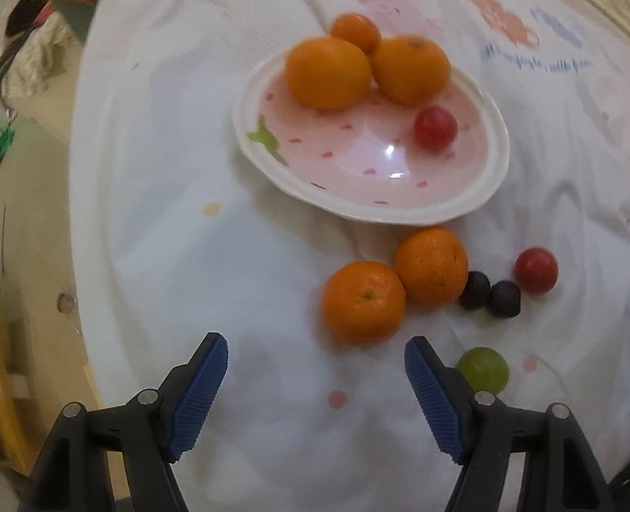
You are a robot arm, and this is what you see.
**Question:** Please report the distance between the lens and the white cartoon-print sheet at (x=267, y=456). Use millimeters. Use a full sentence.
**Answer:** The camera's distance to the white cartoon-print sheet at (x=267, y=456) comes out to 125 millimeters.

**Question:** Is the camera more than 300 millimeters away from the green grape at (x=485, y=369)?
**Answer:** No

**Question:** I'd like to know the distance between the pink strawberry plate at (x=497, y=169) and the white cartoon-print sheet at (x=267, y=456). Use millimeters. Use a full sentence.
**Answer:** Measured in 3D, the distance from the pink strawberry plate at (x=497, y=169) to the white cartoon-print sheet at (x=267, y=456) is 221 millimeters.

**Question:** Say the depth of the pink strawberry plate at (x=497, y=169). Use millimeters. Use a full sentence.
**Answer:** In camera coordinates, the pink strawberry plate at (x=497, y=169) has a depth of 157 millimeters.

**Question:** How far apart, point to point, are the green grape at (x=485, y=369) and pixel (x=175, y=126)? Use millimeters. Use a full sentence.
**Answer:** A straight line from the green grape at (x=485, y=369) to pixel (x=175, y=126) would be 250 millimeters long.

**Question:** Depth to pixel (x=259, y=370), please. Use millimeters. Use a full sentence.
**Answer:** Pixel (x=259, y=370) lies at roughly 139 millimeters from the camera.

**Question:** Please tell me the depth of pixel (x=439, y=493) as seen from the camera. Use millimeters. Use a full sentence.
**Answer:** Pixel (x=439, y=493) appears at a camera distance of 113 millimeters.

